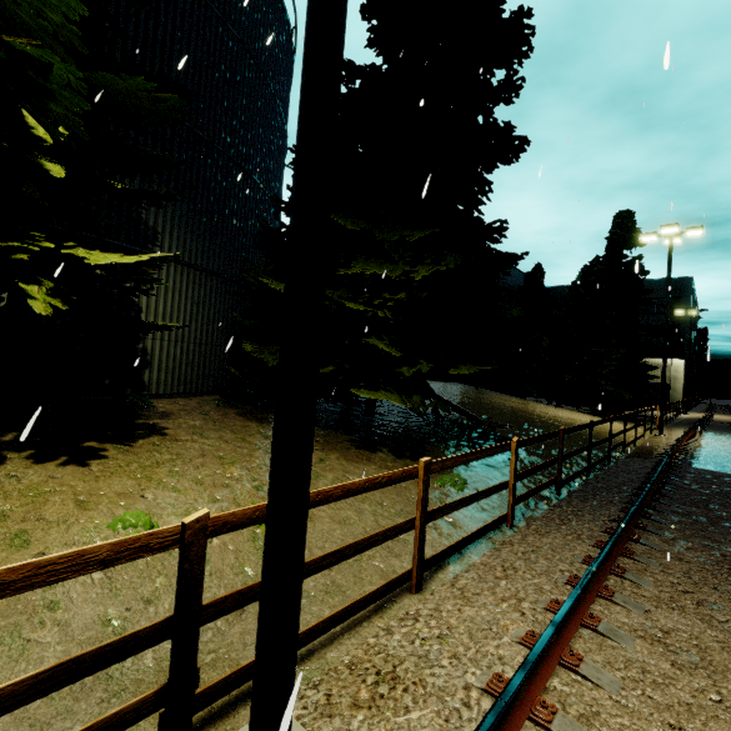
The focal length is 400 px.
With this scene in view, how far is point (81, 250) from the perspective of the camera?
4627 millimetres

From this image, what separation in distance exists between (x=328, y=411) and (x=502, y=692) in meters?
8.55

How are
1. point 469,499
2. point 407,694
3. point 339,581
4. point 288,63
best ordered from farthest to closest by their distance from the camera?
point 288,63, point 469,499, point 339,581, point 407,694

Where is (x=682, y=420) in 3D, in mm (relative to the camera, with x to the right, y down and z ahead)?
(24034, 4116, 30123)

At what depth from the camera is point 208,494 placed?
17.1 ft

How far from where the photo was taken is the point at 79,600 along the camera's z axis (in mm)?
3255

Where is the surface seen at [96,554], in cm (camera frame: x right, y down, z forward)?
(-139, 97, 212)

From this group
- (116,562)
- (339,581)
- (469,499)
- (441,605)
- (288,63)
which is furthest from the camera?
(288,63)

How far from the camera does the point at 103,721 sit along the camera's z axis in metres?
2.19

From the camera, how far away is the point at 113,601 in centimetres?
338

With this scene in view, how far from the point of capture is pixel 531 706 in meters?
2.71

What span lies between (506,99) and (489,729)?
11.8 m

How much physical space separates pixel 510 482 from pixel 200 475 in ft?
15.2

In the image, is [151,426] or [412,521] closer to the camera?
[412,521]

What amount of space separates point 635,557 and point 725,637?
1472 mm

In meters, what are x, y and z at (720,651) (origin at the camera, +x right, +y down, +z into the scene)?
(3.10, 2.49, 3.52)

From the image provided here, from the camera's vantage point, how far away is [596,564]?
452 centimetres

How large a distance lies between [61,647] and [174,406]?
5941 millimetres

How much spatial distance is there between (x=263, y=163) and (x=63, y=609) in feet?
39.0

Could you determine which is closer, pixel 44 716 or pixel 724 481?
pixel 44 716

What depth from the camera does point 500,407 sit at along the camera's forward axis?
59.8 ft

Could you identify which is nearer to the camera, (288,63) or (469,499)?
(469,499)

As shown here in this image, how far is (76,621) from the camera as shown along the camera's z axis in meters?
3.14
